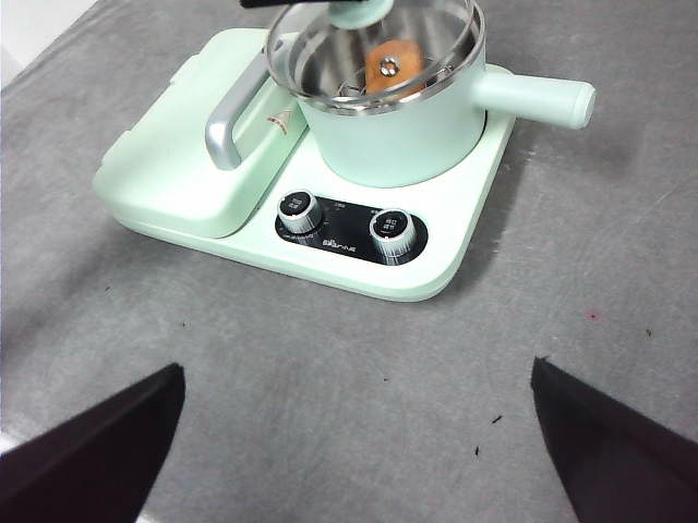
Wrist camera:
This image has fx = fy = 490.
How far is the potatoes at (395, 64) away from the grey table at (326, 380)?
Estimated: 24.6cm.
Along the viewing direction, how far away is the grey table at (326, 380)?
Roughly 38.8cm.
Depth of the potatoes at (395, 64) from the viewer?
Depth: 36.2cm.
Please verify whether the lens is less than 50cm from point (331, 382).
Yes
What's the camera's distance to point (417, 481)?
The depth is 33.3cm.
